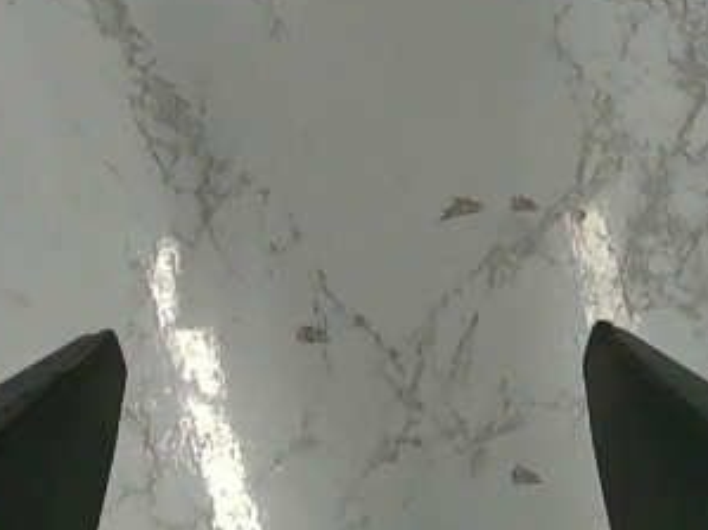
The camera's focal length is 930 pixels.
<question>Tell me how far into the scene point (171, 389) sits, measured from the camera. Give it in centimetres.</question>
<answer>29.7</answer>
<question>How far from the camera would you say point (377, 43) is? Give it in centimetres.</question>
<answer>29.0</answer>
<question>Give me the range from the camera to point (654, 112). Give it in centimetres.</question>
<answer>29.9</answer>
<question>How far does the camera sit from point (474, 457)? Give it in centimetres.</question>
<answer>30.8</answer>
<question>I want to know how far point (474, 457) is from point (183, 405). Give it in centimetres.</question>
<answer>9.6</answer>
